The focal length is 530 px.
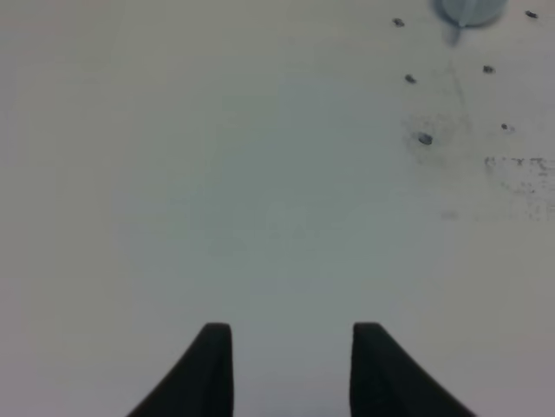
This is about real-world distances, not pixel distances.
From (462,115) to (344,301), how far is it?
0.624 feet

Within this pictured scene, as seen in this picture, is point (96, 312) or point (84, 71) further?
point (84, 71)

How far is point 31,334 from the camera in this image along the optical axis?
0.325 m

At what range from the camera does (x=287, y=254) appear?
35.6cm

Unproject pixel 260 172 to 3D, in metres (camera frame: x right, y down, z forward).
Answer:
(-0.012, -0.025, 0.391)

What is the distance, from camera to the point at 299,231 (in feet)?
1.197

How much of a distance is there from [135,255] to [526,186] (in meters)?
0.283

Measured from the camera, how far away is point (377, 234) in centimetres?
36.5

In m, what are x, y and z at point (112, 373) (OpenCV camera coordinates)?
(-0.097, 0.099, 0.314)

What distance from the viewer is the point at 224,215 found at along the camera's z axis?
37.1 centimetres

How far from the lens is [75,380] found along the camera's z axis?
1.022ft

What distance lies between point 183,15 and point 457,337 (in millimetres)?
356

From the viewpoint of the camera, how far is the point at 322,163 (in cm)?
39.6

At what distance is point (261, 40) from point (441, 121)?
0.560ft

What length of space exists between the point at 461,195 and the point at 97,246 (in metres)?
0.258

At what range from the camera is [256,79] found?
0.442m

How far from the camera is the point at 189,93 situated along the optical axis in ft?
1.419

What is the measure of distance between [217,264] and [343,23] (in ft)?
0.857

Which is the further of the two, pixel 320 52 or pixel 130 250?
pixel 320 52

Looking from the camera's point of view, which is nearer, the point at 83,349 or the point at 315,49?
the point at 83,349

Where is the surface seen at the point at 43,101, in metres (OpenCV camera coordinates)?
(-0.186, -0.083, 0.425)
